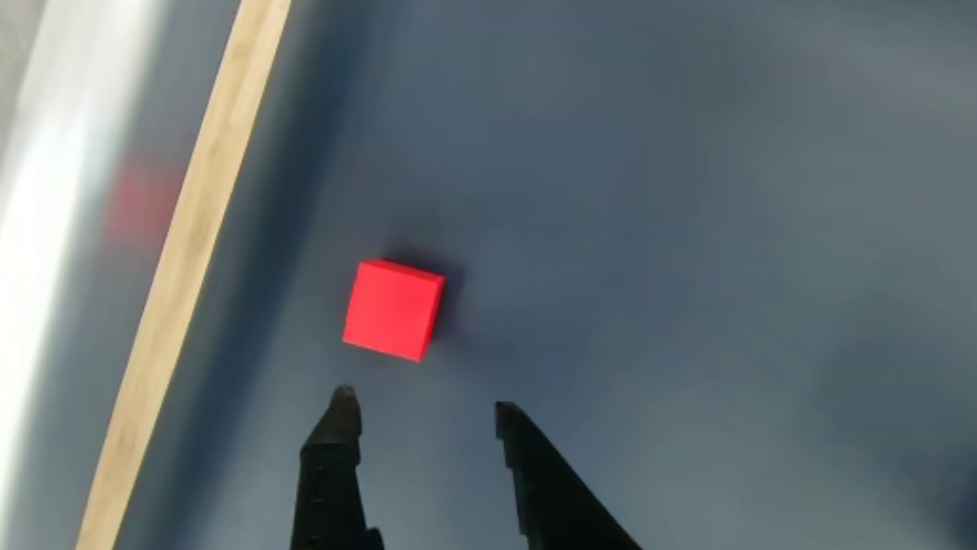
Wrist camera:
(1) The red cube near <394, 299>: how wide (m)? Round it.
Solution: 0.03m.
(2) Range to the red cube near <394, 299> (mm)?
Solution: 175mm.
